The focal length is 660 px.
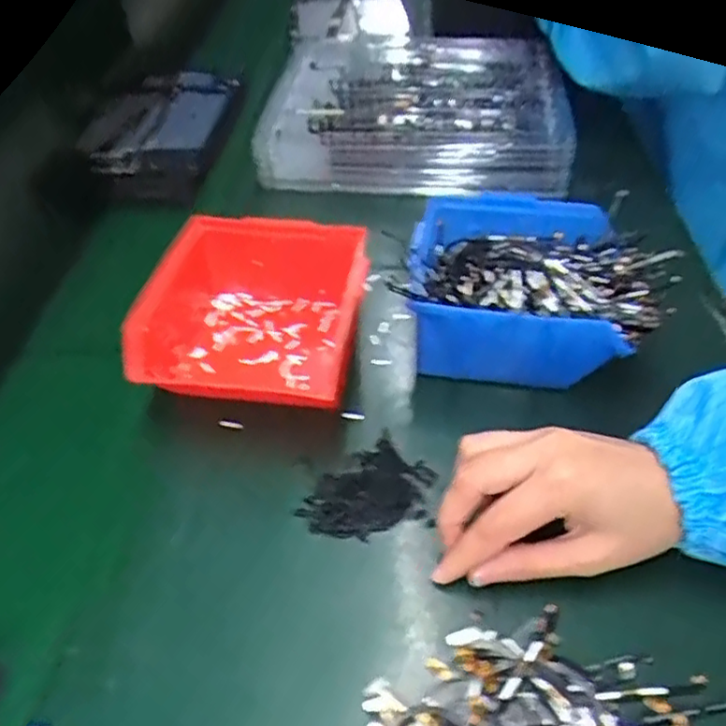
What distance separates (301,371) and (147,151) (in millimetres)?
320

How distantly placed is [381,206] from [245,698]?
438 millimetres

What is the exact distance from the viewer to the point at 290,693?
0.994ft

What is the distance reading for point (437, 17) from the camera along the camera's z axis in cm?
88.3

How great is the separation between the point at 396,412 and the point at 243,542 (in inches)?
5.16

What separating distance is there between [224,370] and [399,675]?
8.78 inches

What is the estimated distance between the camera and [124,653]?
0.311 metres

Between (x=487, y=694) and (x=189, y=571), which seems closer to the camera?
(x=487, y=694)

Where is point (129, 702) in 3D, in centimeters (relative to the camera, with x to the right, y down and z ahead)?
(-10.7, 15.5, 30.1)

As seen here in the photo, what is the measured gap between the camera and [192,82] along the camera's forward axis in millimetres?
751

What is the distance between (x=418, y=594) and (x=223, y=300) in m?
0.266

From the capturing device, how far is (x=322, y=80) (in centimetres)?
67.6

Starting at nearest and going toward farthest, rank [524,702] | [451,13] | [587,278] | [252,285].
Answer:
1. [524,702]
2. [587,278]
3. [252,285]
4. [451,13]

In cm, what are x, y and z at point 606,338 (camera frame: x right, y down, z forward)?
(13.7, -1.4, 36.9)

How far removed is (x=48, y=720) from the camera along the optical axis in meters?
0.291

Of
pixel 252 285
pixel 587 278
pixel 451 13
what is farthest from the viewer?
pixel 451 13

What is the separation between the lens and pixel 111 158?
24.43 inches

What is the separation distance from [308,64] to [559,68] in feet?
0.862

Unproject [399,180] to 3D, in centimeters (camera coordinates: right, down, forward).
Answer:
(3.3, -16.5, 59.4)

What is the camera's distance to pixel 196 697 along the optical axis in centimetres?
30.4

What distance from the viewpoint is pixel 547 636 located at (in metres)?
0.303

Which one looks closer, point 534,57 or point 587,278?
point 587,278

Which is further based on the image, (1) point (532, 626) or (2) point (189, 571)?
(2) point (189, 571)
